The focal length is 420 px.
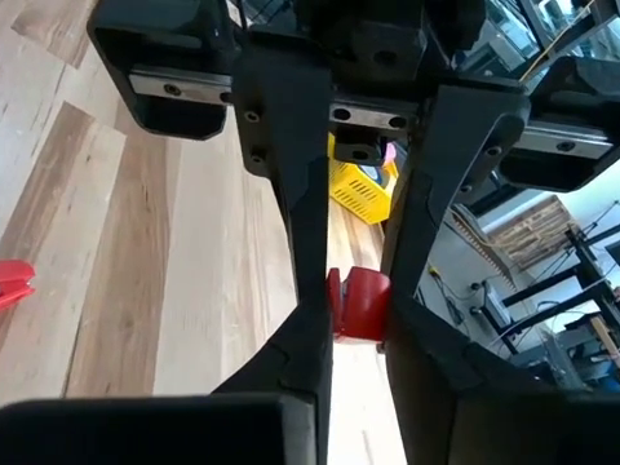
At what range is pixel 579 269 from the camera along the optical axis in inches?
128.64

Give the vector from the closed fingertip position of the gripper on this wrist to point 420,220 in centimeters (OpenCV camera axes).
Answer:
(1.9, -2.2, 1.4)

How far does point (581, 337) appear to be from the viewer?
289.2cm

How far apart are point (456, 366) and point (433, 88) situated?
0.332ft

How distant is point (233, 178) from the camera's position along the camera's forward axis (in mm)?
382

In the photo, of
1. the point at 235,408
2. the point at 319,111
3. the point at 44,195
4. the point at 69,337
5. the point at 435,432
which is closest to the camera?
the point at 235,408

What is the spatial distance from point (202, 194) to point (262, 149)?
0.199 meters

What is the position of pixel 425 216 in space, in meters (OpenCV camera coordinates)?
(0.035, -0.005, 0.124)

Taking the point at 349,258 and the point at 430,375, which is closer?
the point at 430,375

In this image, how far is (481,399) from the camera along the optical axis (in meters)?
0.054

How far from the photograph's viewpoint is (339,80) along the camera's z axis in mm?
139

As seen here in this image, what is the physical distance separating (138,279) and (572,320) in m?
3.664

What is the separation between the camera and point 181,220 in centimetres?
30.4

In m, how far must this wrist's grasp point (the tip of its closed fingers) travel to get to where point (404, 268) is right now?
0.019

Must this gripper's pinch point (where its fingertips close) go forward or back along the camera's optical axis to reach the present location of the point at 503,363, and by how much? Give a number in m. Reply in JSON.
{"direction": "back", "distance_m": 0.043}

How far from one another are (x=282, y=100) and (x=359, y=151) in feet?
0.175

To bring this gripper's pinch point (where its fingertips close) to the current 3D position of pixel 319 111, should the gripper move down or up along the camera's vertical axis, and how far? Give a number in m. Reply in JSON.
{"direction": "up", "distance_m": 0.055}

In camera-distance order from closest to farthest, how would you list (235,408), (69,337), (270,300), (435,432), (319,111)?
(235,408) → (435,432) → (319,111) → (69,337) → (270,300)

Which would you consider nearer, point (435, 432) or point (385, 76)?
point (435, 432)

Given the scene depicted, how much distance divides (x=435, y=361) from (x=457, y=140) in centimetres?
8.0

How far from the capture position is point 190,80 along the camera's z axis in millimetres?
147

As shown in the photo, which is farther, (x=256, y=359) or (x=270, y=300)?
(x=270, y=300)

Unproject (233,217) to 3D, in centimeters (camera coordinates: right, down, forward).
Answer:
(-6.3, -1.2, 35.1)

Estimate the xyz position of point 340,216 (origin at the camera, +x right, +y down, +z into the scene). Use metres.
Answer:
(0.038, -0.020, 0.509)

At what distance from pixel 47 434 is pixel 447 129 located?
12.0 centimetres

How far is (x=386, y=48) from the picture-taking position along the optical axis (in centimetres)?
12.8

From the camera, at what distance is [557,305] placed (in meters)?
3.182
